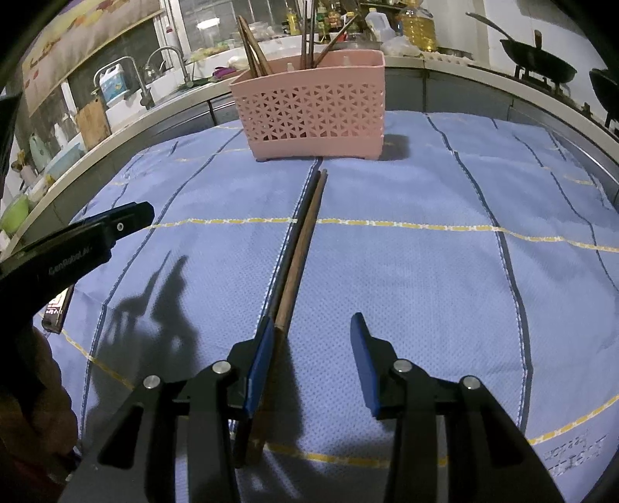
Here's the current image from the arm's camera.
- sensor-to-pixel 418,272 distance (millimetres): 141
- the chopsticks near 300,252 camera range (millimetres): 165
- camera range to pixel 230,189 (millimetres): 233
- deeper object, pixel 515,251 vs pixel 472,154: pixel 472,154
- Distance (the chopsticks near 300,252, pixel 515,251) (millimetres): 167
